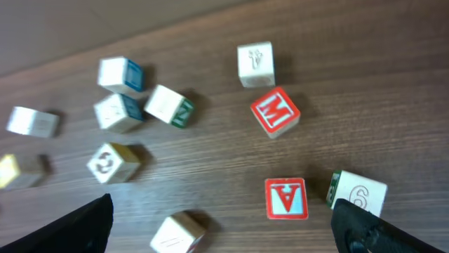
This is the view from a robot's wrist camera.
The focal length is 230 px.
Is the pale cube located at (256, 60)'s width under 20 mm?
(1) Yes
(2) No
2
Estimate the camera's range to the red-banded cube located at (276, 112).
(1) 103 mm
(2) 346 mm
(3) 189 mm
3
